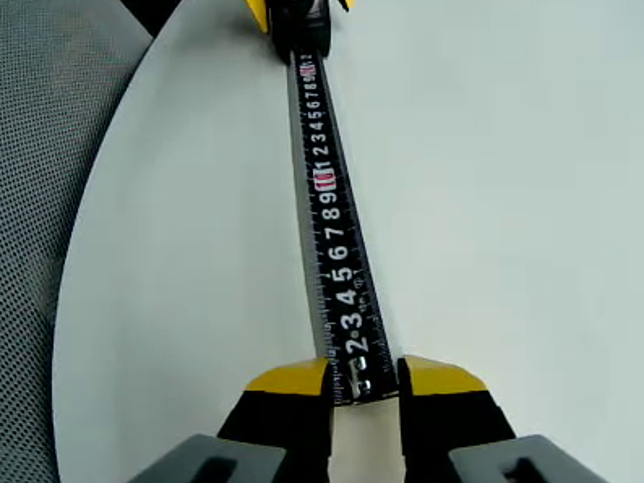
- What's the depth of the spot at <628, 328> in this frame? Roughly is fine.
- Roughly 12 cm
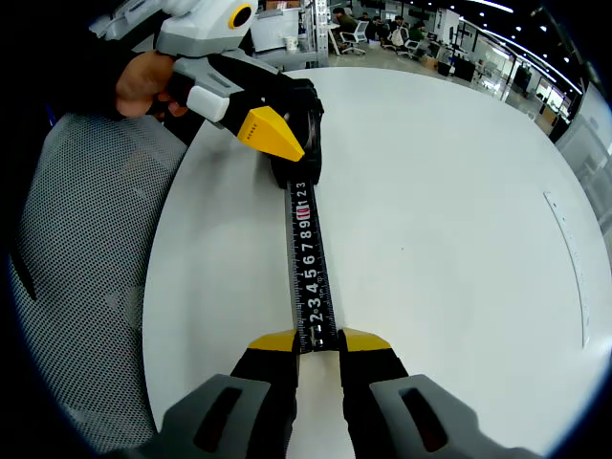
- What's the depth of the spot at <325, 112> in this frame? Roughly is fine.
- Roughly 25 cm
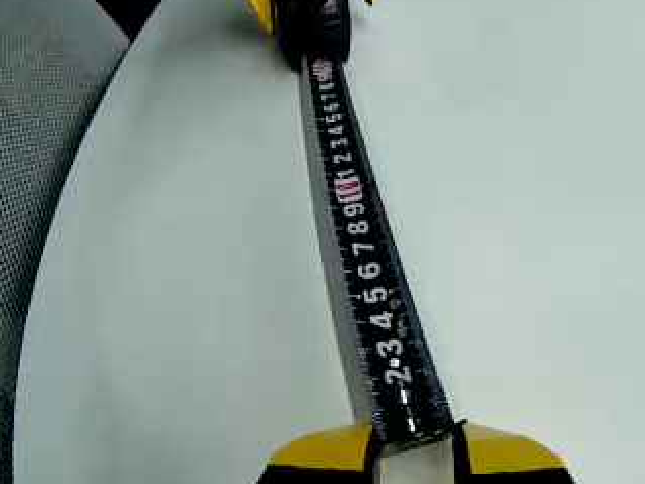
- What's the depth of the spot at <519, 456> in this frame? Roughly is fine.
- Roughly 8 cm
